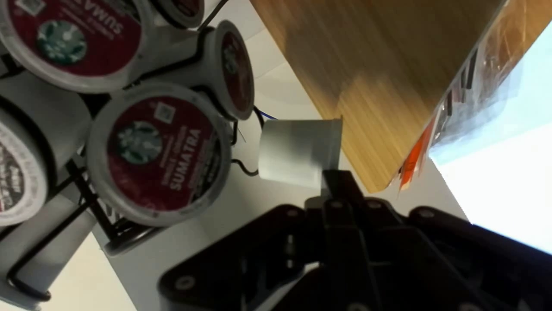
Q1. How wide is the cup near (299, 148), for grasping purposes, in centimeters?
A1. 4.6 cm.

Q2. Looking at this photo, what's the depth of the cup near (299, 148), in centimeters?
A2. 17.7 cm.

